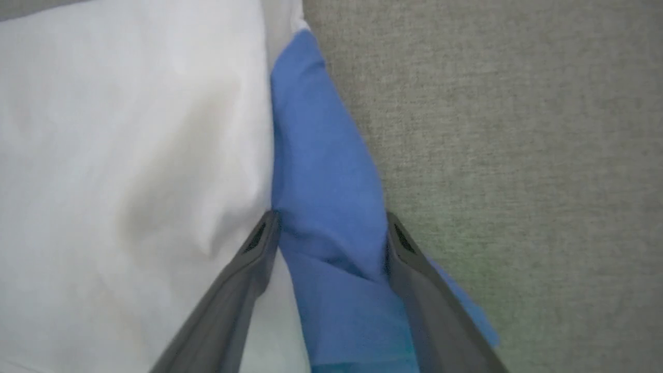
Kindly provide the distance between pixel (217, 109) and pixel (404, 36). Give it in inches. Just about 3.2in.
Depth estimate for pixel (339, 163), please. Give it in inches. 3.7in from the camera.
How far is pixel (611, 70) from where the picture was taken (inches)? Its depth is about 3.5in.
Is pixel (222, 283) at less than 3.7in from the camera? Yes
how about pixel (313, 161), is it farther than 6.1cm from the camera Yes
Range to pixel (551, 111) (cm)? 9.1cm from the camera.
